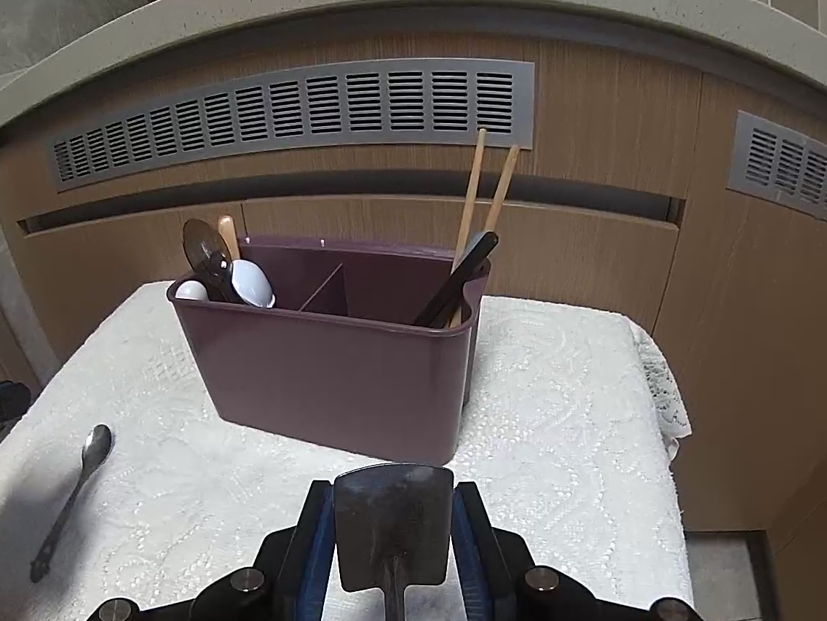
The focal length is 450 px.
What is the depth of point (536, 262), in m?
0.402
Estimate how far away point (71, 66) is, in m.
0.307
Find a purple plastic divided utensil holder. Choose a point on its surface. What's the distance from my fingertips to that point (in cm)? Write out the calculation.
Where the fingertips would meet: pixel (396, 501), depth ~ 12.9 cm
Purple plastic divided utensil holder: pixel (336, 367), depth ~ 23.9 cm
Ahead = object depth - fingertip depth = 23.9 - 12.9 = 11.0 cm
Right of the fingertips ~ -3.1 cm
Down from the fingertips ~ -4.2 cm
Straight-line distance = sqrt(ahead**2 + right**2 + down**2) = sqrt(11.0**2 + (-3.1)**2 + (-4.2)**2) = 12.2 cm
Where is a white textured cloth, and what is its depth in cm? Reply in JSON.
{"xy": [575, 413], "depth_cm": 30.1}
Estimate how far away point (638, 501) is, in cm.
24.0
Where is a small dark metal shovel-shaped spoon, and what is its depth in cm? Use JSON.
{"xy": [393, 512], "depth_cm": 10.7}
